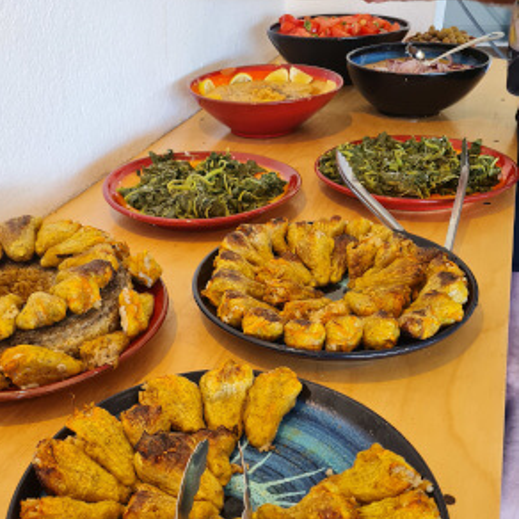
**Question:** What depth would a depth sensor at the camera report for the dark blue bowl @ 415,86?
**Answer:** Looking through the camera, the dark blue bowl @ 415,86 is about 5.1 ft away.

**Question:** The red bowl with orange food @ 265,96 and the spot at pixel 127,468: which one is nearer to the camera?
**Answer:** In the depth comparison of the red bowl with orange food @ 265,96 and the spot at pixel 127,468, the closer one is the spot at pixel 127,468.

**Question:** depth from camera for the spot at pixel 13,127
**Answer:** The camera sees the spot at pixel 13,127 at a depth of 4.3 ft.

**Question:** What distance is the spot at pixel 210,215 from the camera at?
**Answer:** In camera coordinates, the spot at pixel 210,215 has a depth of 4.3 ft.

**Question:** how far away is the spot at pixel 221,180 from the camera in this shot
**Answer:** The spot at pixel 221,180 sits 4.4 ft from the camera.

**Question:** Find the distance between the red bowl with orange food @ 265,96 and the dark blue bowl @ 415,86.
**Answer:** As the crow flies, the red bowl with orange food @ 265,96 to the dark blue bowl @ 415,86 is 0.8 ft.

